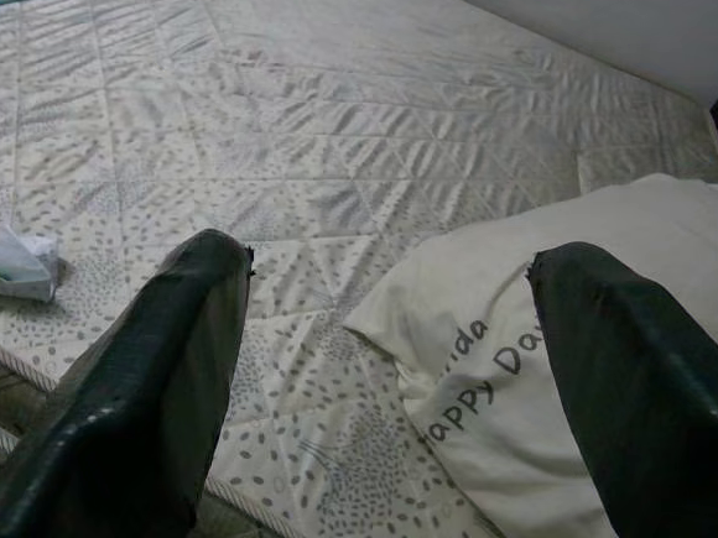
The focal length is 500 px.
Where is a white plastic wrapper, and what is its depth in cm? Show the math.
Pixel: (15, 266)
Opposite edges: (2, 295), (11, 230)
Size in the image = √((11 - 2)² + (295 - 230)²) = 66 px
Real size ≈ 5.7 cm
Distance = focal length · real size / size in the image = 500 · 5.7 / 66 = 43.2 cm
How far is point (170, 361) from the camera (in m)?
0.062
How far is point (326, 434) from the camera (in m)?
0.437
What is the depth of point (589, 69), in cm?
123.2
